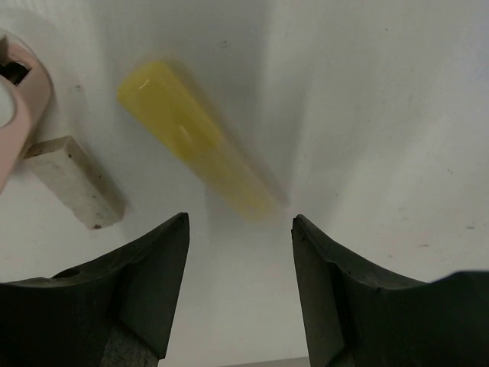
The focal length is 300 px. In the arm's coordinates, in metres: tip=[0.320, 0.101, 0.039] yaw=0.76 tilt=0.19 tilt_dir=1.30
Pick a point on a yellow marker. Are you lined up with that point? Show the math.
Yellow marker: at (151, 93)
Where the gripper would land: (234, 186)
Gap right in the picture ≈ -0.031 m
Gap up in the picture ≈ 0.061 m
Picture right, in the arm's axes = (cos(yaw), sin(yaw)) = (cos(0.76), sin(0.76)) = (0.725, 0.689)
Picture up, in the arm's axes = (-sin(yaw), cos(yaw)) = (-0.689, 0.725)
Move = gap right · picture right + gap up · picture up = -0.031 · (0.725, 0.689) + 0.061 · (-0.689, 0.725) = (-0.065, 0.023) m
Goal = tip + move = (0.320, 0.101) + (-0.065, 0.023) = (0.255, 0.124) m
Length of the move = √((-0.065)² + 0.023²) = 0.069 m
Lined up (within 0.02 m)? 0.069 ≥ 0.02, so no
